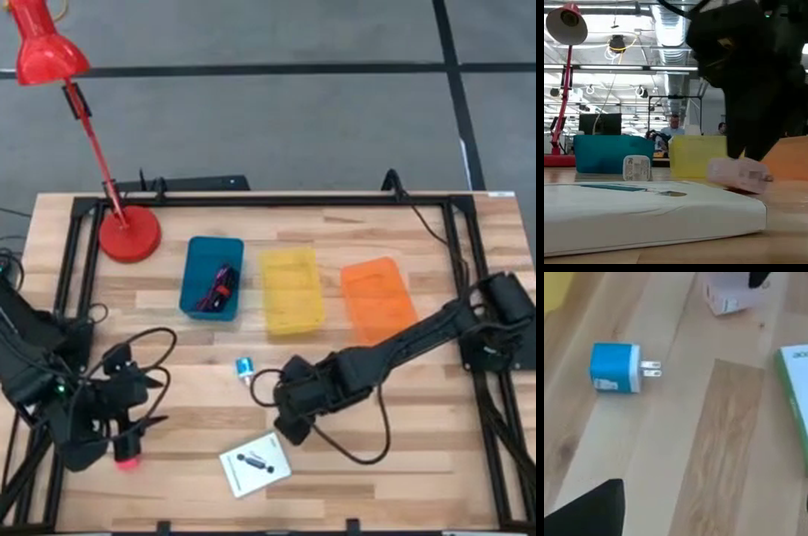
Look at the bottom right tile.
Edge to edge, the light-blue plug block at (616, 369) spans 0.04 metres.
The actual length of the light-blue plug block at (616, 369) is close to 0.06 metres.
